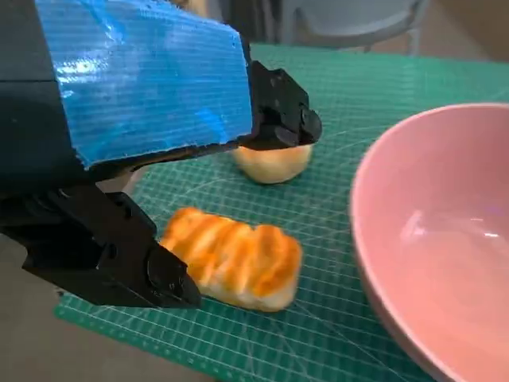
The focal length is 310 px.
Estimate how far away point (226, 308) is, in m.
0.238
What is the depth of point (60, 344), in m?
0.233
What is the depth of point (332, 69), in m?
0.414
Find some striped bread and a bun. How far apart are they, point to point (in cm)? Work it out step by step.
Striped bread: pixel (235, 258), depth ≈ 22.1 cm
Bun: pixel (272, 163), depth ≈ 28.0 cm
Offset across the image ≈ 7.8 cm
Depth offset = 28.0 − 22.1 = 5.9 cm
Straight-line distance = √(offset across the image² + depth offset²) = √(7.8² + 5.9²) = 9.8 cm
